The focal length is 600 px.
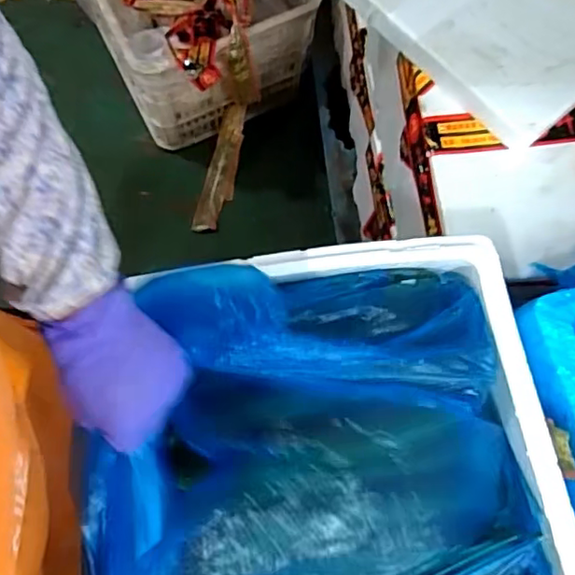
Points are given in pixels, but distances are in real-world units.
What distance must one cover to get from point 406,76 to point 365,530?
2.073 ft

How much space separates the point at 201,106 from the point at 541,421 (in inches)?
41.25

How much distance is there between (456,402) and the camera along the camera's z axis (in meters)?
0.529

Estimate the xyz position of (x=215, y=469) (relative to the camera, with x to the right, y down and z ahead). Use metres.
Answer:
(-0.058, 0.145, 0.477)

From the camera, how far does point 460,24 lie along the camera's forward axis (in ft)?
2.605

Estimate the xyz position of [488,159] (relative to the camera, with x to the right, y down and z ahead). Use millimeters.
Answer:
(261, -168, 790)

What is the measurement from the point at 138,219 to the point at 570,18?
965 millimetres

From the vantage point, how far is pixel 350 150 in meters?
1.321

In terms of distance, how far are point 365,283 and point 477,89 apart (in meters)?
0.369

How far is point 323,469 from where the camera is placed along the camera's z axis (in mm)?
449

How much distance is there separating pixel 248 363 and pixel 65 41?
1352 mm

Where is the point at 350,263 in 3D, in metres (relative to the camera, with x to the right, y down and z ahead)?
(0.061, -0.024, 0.590)

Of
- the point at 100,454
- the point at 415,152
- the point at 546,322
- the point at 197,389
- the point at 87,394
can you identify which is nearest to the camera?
the point at 87,394

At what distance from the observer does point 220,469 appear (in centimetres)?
47.5

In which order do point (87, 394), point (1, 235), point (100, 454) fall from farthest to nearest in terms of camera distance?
point (100, 454) → point (87, 394) → point (1, 235)

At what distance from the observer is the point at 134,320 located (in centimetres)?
39.9

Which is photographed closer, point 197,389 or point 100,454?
point 100,454

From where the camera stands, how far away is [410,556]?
1.591 feet

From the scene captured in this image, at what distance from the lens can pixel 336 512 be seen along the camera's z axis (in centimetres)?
44.8

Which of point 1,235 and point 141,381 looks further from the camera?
point 141,381

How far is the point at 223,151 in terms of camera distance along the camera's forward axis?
4.600ft

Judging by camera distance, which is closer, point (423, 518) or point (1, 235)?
point (1, 235)

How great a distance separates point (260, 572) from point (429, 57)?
0.660m
